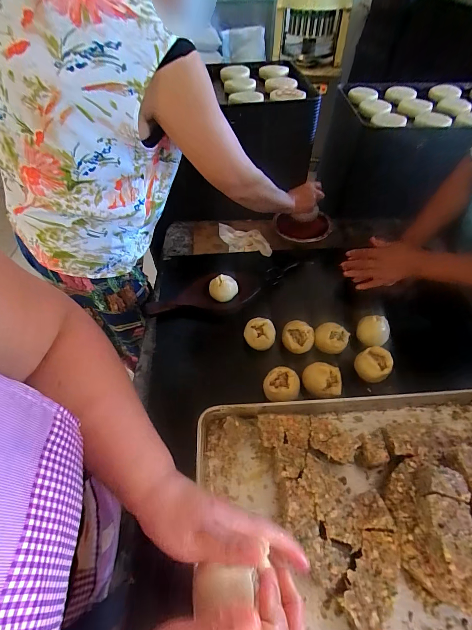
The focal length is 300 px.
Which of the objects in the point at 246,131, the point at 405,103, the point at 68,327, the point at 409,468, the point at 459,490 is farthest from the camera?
the point at 405,103

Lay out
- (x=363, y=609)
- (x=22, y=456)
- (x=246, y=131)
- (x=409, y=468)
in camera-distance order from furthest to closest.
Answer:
(x=246, y=131), (x=409, y=468), (x=363, y=609), (x=22, y=456)

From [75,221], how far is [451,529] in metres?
0.834

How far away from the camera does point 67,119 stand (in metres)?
0.509

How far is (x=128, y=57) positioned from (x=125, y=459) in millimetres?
568

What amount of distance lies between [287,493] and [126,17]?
776mm

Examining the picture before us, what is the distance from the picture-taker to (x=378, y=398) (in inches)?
23.86

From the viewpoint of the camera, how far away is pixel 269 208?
2.557 ft

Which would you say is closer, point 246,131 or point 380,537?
point 380,537

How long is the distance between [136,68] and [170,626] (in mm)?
683

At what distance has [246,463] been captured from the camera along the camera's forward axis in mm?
571

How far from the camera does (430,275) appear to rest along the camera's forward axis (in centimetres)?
69.4

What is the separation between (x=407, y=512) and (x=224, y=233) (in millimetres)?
831

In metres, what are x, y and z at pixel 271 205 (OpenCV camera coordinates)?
(0.089, -0.280, 0.774)

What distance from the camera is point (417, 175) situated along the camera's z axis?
102.9 centimetres

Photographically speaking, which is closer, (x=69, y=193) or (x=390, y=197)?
(x=69, y=193)

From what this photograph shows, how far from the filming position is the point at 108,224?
66.3 cm

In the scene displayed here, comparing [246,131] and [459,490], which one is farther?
[246,131]

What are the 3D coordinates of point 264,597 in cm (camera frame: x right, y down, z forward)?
(2.2, 21.9, 23.4)

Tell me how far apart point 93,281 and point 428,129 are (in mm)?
1073

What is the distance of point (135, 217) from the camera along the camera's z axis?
689 mm

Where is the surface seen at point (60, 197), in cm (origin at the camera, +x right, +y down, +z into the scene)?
(-34.6, -23.2, 59.7)

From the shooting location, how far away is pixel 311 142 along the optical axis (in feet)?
3.255
